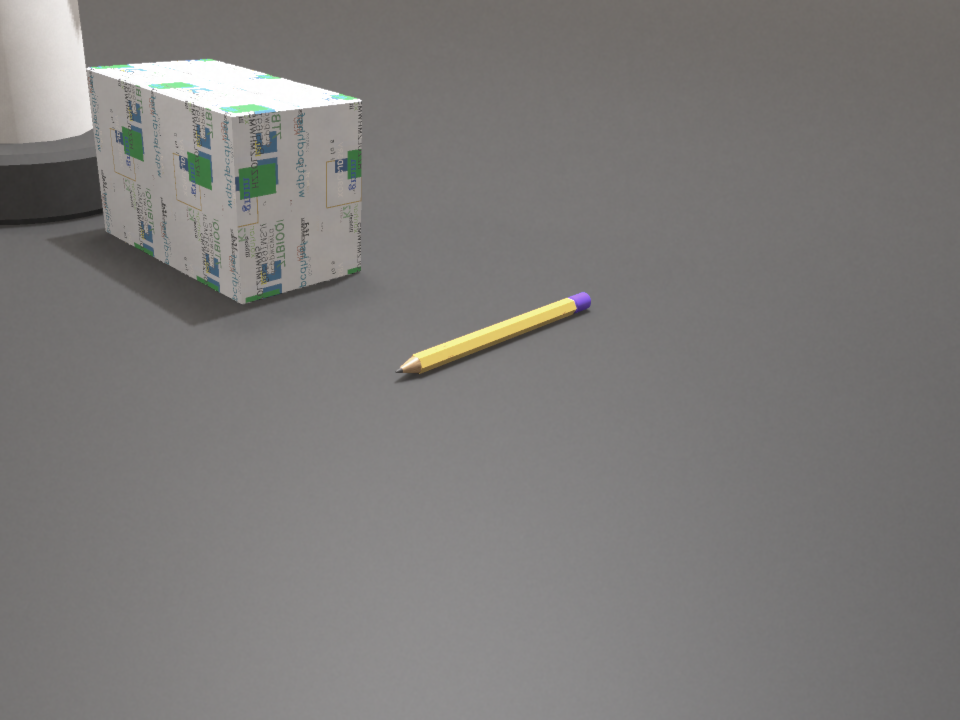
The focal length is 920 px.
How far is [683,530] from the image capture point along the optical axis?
263mm

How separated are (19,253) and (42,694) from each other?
28.4 centimetres

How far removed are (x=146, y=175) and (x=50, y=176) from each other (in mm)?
75

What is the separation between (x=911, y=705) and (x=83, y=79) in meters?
0.471

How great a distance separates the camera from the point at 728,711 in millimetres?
203

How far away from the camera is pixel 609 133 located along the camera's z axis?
2.433 feet

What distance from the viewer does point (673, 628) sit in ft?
0.741

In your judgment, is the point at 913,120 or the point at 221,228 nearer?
the point at 221,228

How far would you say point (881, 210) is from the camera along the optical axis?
58.4 cm

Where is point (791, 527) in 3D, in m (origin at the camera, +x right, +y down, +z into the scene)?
(0.090, 0.049, 0.267)

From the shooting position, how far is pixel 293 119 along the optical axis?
372 millimetres

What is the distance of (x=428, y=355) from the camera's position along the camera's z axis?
33.8cm

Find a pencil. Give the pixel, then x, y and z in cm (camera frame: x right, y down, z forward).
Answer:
[494, 334], at (0.6, -1.0, 36.2)

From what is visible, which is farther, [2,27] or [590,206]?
[590,206]

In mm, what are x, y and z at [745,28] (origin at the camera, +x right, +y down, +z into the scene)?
(459, -573, 1592)

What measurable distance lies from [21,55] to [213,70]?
0.099 metres

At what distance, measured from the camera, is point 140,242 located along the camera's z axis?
43.3 centimetres

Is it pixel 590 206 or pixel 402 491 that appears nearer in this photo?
pixel 402 491
